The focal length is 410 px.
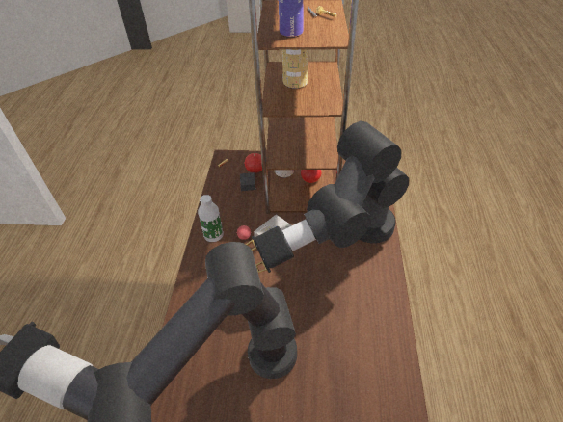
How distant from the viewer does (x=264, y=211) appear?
1.264 metres

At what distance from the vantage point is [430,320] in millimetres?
1970

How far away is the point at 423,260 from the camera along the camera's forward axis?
87.31 inches

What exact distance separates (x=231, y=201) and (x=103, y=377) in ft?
2.504

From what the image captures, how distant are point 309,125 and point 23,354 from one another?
0.935 m

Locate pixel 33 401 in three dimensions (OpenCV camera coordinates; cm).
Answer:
(-105.2, 80.7, 176.8)

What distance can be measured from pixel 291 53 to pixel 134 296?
157.0cm

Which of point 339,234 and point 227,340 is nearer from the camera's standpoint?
point 339,234

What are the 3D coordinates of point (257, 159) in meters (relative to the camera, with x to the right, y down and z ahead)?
(-0.077, -0.168, 1.349)

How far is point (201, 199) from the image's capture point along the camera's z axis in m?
1.098

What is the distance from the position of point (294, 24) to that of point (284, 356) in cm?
72.2

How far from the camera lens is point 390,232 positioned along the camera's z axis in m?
1.155

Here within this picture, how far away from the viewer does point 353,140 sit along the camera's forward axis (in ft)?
3.130

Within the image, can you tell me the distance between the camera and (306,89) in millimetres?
1097

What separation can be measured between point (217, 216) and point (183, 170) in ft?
5.795

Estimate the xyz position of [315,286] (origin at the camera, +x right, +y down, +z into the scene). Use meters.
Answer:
(0.089, 0.196, 1.069)

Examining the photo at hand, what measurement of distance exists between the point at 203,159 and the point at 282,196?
169.5cm

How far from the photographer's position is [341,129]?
1032 millimetres

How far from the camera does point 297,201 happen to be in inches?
50.45
